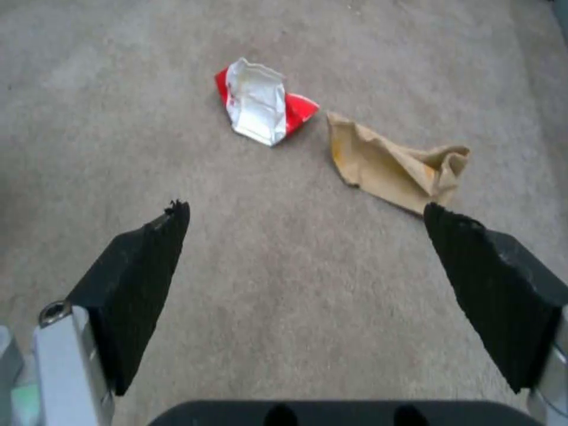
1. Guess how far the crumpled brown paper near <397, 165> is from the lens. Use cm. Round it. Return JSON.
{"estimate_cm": 37}
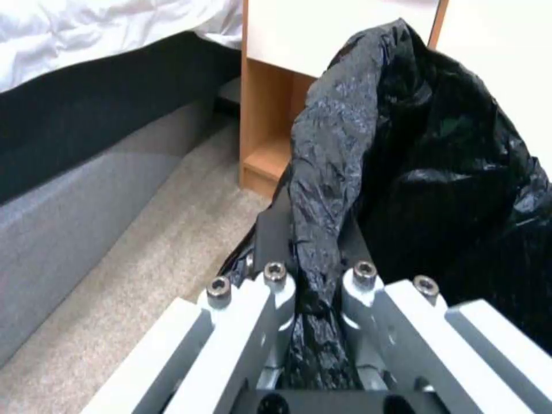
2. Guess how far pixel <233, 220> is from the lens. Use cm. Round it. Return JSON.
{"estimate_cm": 70}
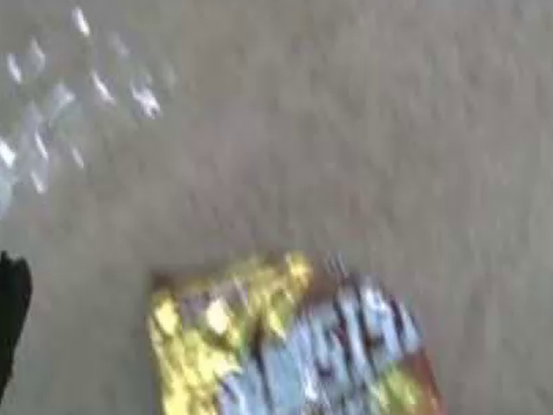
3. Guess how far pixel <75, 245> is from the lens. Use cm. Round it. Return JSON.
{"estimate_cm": 19}
